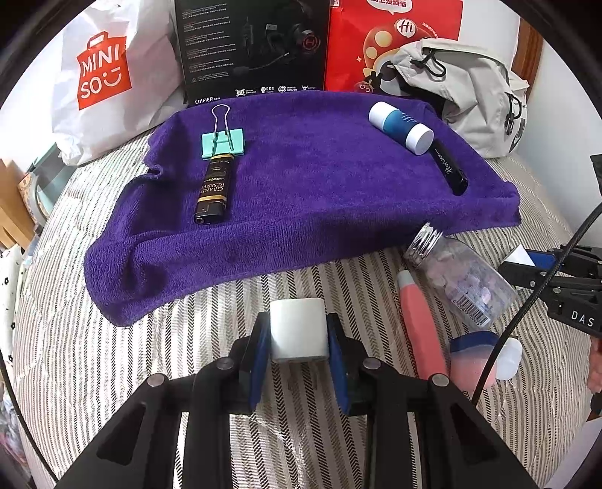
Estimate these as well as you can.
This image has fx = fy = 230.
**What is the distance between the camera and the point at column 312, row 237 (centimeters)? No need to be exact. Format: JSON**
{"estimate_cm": 12}

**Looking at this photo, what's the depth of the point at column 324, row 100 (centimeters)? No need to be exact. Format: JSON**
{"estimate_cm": 23}

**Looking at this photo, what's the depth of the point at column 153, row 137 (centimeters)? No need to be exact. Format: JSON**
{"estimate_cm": 19}

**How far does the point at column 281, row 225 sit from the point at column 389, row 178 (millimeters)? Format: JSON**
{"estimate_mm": 130}

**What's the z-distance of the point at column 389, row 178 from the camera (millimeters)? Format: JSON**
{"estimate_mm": 188}

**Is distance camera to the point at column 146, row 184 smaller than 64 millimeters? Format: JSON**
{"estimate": false}

